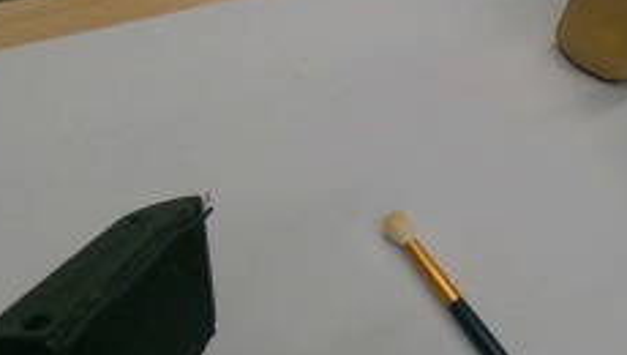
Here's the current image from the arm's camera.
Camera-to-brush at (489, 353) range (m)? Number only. 0.221
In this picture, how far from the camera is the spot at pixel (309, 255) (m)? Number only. 0.264
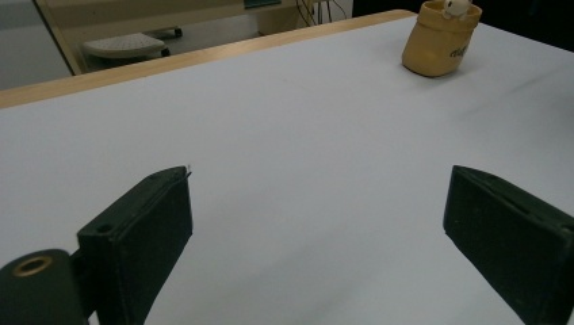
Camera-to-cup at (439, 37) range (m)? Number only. 0.359
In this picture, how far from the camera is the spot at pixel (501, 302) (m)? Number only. 0.179
